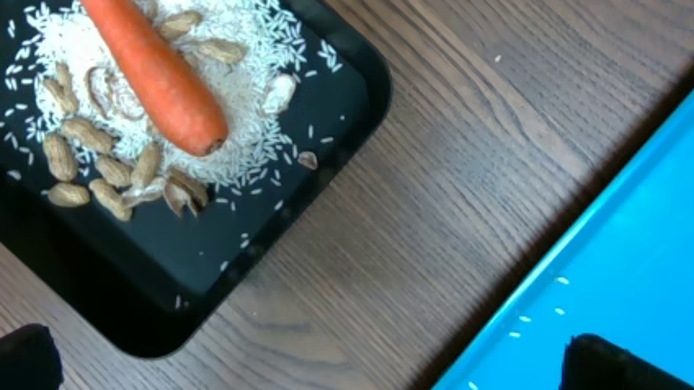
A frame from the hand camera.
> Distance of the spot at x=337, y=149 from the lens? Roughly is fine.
269mm
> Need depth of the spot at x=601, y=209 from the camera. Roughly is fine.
263mm
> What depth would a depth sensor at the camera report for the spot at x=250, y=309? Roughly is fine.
286mm
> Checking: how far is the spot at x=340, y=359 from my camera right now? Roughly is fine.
288mm
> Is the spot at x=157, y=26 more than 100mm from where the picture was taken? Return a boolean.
True
